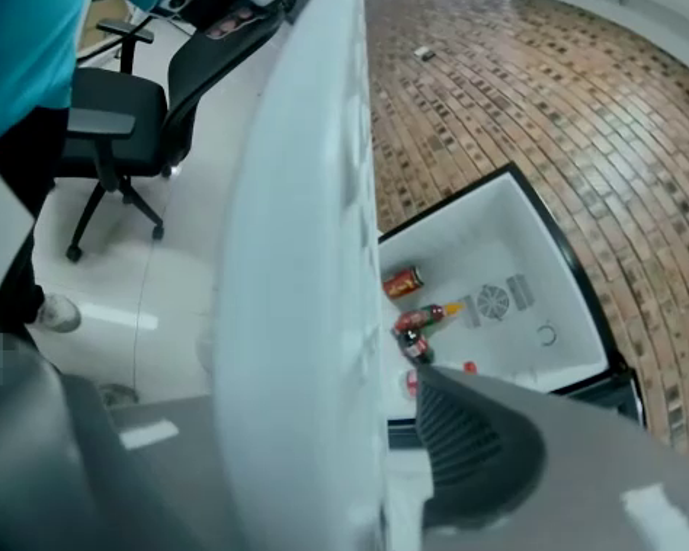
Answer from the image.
camera range to the point at (x=540, y=221) (cm) = 26.1
true distance the point at (x=587, y=340) to the point at (x=446, y=128) (cm) = 99.7
range to the point at (x=494, y=214) (cm) = 40.3
camera proximity the point at (x=576, y=227) vs the point at (x=587, y=340) = point at (x=587, y=340)
the point at (x=452, y=141) camera distance (cm) = 77.4
range to the point at (x=477, y=226) (cm) = 44.1
Euclidean distance the point at (x=494, y=214) to the point at (x=452, y=141) (cm) = 59.4
